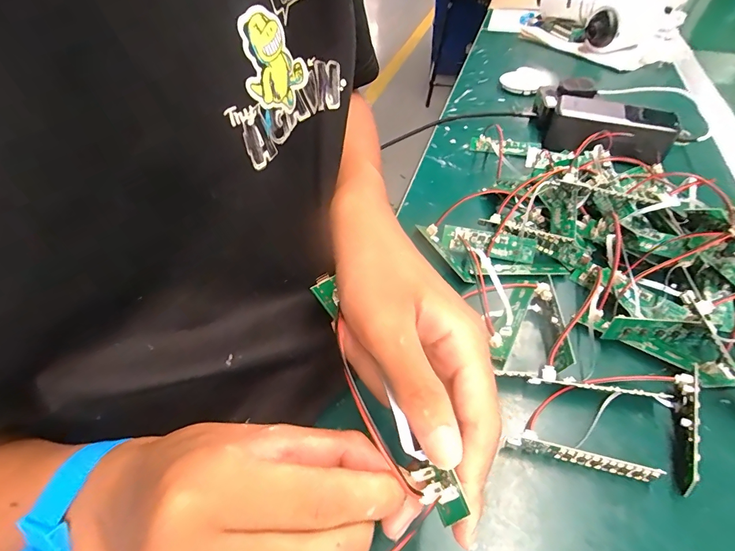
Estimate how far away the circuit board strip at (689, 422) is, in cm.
24.0
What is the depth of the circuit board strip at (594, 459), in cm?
23.3
